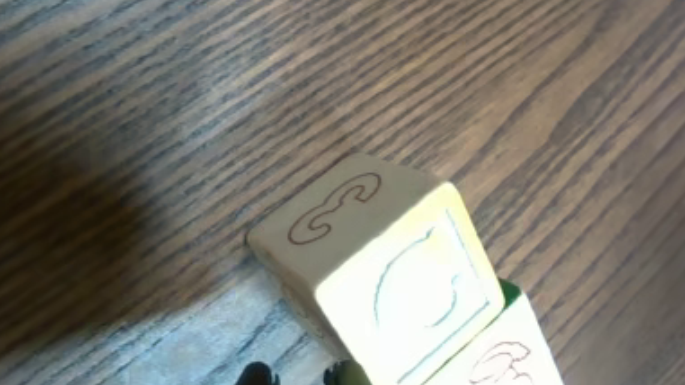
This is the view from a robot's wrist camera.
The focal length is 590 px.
Input: which one closer to camera, point 15,348 or point 380,36? Reply in plain English.
Output: Looking at point 15,348 and point 380,36, what sits nearer the lens is point 15,348.
Input: Tell me the distance from the viewpoint to point 383,168. Reply in plain English.
Output: Relative to the camera, point 383,168 sits at a depth of 10.9 cm.
Input: depth from camera for point 522,335
Reply in plain English.
Output: Relative to the camera, point 522,335 sits at a depth of 11.2 cm.
Input: Distance of point 281,92 from camera < 5 cm? Return a boolean.
Output: False
Input: Tell me the distance from the camera to point 464,274. Reply in plain English.
Output: The camera sees point 464,274 at a depth of 10.2 cm.
Input: Tell me if point 180,295 is beyond 5.5 cm from the camera. Return a boolean.
Output: True
Input: need distance point 180,295 to point 281,92
Reply in plain English.
Output: distance from point 180,295 to point 281,92 is roughly 4.3 cm
